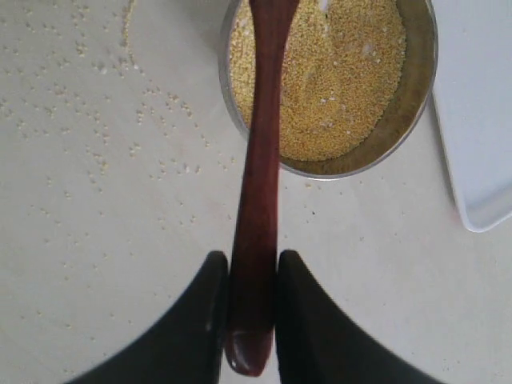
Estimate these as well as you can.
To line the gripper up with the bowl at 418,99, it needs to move 107 mm to the right.
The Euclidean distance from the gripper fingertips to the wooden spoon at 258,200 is 27 mm.
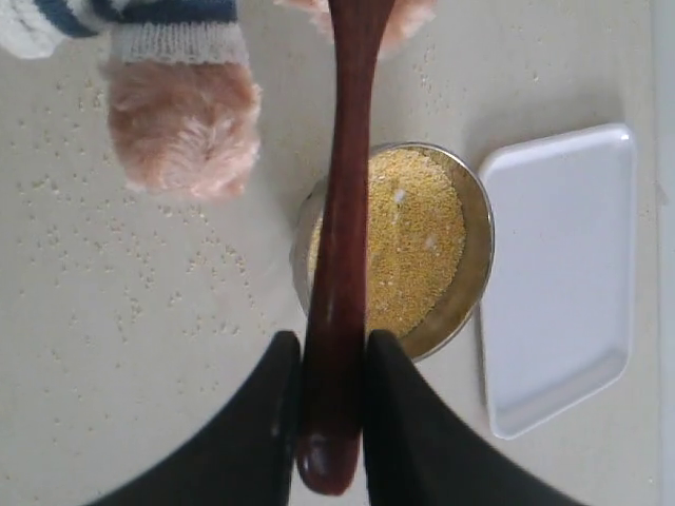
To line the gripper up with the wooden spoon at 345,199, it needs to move 3 mm to the right.
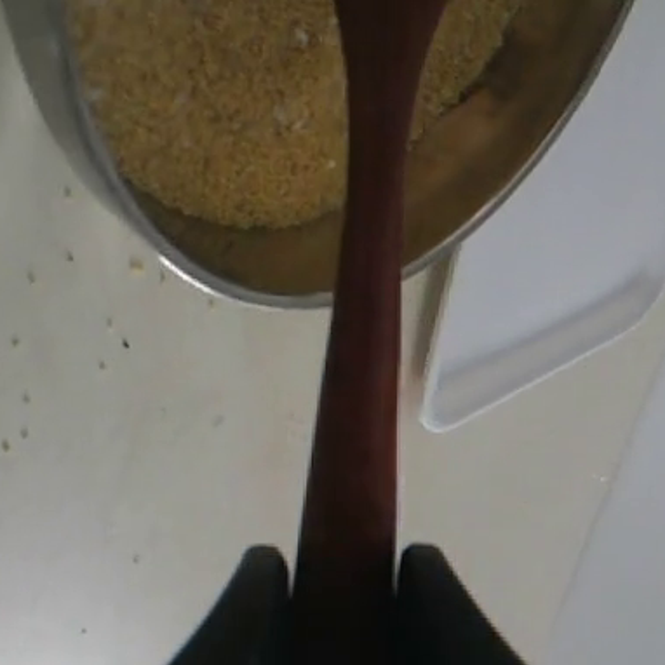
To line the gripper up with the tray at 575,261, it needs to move 110 mm to the right.
